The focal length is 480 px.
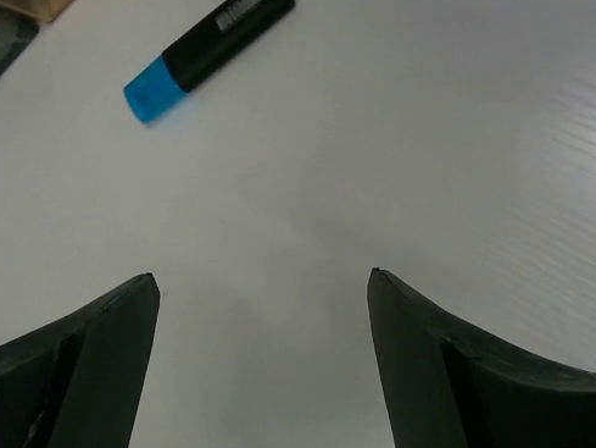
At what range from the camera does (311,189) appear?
0.235m

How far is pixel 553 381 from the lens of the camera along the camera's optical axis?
0.066 metres

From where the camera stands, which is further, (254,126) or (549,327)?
(254,126)

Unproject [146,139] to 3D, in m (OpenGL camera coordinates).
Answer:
(-0.089, 0.049, -0.279)

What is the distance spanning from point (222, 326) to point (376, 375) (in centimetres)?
8.5

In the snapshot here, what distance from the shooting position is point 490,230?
20.1cm

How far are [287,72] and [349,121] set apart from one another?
0.043 m

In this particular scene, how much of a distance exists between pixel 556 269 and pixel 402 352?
111 mm

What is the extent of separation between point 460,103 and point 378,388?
0.131 meters

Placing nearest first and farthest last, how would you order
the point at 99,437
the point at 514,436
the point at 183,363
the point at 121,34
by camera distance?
the point at 514,436, the point at 99,437, the point at 183,363, the point at 121,34

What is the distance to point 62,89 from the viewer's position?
0.309m

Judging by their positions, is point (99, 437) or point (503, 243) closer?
point (99, 437)

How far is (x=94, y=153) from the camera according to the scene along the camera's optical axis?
11.68 inches

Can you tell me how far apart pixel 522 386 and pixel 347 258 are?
0.165 metres

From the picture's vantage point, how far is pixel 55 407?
81 mm

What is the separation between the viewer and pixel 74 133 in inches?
11.97

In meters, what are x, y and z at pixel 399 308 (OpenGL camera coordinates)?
(0.024, -0.020, -0.116)

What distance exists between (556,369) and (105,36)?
304 millimetres

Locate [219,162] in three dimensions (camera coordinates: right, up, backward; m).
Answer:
(-0.042, 0.033, -0.257)

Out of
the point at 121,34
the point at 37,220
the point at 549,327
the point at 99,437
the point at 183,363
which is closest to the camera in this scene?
the point at 99,437

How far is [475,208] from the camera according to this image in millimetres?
204

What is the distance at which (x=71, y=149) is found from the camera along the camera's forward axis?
30.6cm

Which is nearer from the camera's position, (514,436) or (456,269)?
(514,436)
